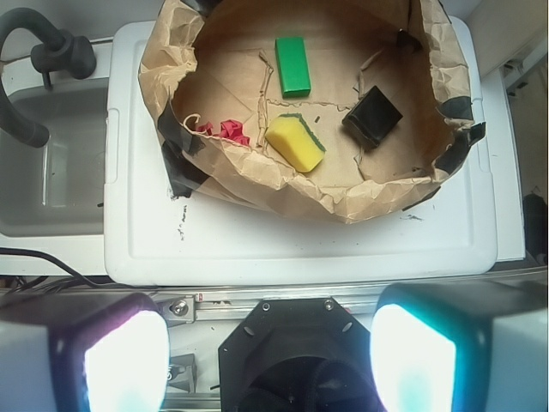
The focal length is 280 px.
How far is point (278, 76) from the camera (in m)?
0.303
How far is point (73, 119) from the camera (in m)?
0.326
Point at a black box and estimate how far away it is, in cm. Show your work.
Pixel: (373, 117)
Endpoints: (354, 138), (389, 100)
Apparent size = sqrt((389 - 354)^2 + (138 - 100)^2) = 52 px
Actual size: about 5.0 cm
Distance from the camera = focal length * actual size / apparent size = 280 * 5.0 / 52 = 26.9 cm
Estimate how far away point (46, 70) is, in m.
0.297
